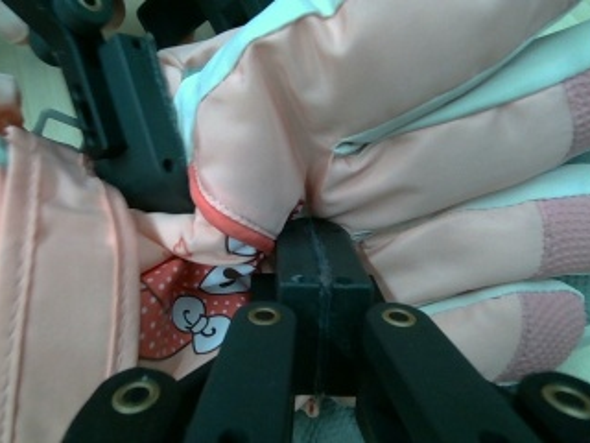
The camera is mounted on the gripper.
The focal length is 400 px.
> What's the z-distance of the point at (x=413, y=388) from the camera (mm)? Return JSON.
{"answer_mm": 55}
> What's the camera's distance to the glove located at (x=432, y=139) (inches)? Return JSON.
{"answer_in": 3.9}
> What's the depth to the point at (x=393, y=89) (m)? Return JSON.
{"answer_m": 0.095}
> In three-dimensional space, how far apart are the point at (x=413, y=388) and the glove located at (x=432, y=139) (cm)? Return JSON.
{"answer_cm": 6.3}
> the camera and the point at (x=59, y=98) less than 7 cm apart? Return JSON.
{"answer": false}
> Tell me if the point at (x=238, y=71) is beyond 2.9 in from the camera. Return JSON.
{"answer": true}
